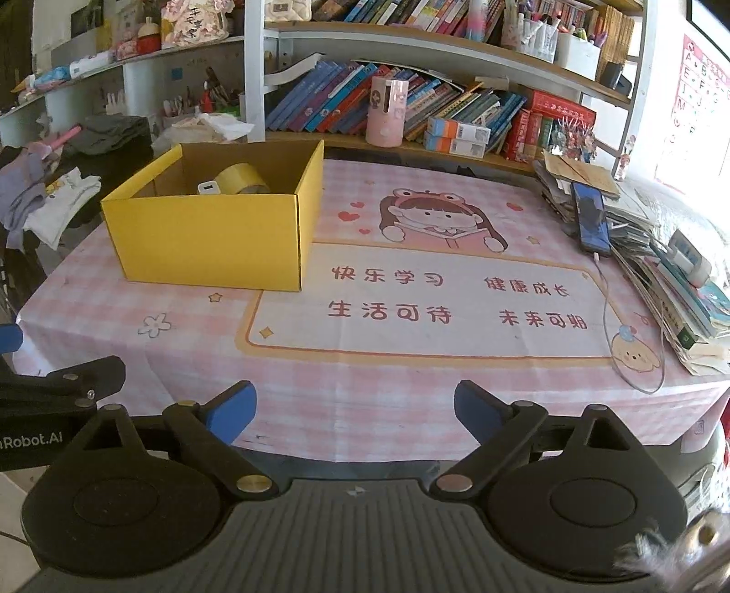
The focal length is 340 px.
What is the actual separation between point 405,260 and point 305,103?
0.558 metres

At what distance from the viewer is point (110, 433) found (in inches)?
2.54

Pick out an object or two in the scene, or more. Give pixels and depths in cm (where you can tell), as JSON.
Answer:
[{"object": "phone", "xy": [591, 219], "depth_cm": 52.2}, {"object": "printed cartoon panel", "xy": [438, 297], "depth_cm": 39.5}, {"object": "white cable", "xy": [604, 321]}]

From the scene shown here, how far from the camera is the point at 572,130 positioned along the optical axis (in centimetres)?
65.6

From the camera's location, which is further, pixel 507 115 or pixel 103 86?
pixel 103 86

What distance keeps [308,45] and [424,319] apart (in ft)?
2.910

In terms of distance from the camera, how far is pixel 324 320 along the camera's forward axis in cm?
35.3

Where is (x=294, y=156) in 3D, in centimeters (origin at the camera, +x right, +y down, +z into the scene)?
(-8.9, -22.2, 47.2)

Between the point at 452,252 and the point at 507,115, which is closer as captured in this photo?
the point at 452,252

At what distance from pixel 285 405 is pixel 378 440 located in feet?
0.374

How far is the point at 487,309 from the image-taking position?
1.264 ft

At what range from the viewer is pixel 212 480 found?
0.057m

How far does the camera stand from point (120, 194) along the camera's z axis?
327mm

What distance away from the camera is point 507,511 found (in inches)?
1.82

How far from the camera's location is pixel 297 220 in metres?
0.321

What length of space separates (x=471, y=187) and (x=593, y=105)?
0.651m

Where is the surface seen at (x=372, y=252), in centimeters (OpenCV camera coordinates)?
(2.6, -6.9, 45.2)

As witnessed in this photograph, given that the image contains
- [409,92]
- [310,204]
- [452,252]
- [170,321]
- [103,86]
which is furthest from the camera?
[103,86]
